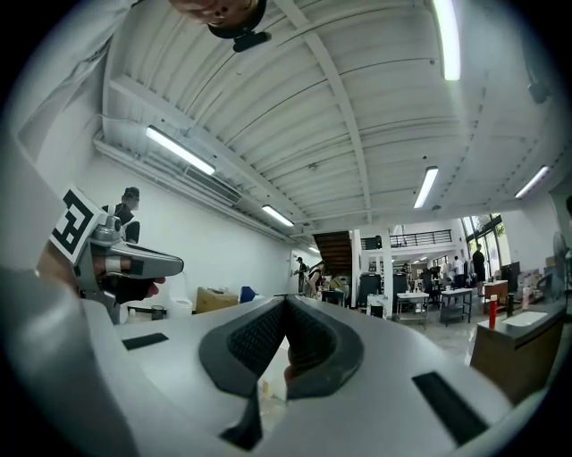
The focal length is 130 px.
1. farther from camera: the spot at <212, 195> or the spot at <348, 295>?
The spot at <348, 295> is farther.
2. farther from camera: the spot at <230, 145> or the spot at <218, 111>?
The spot at <230, 145> is farther.
3. farther from camera: the spot at <322, 176> or the spot at <335, 256>?
The spot at <335, 256> is farther.
4. what depth is the spot at <263, 149> at
About 1.79 m.
5. Tell me how far it is between the spot at <212, 195> and the spot at <335, 256>.
4.46 m
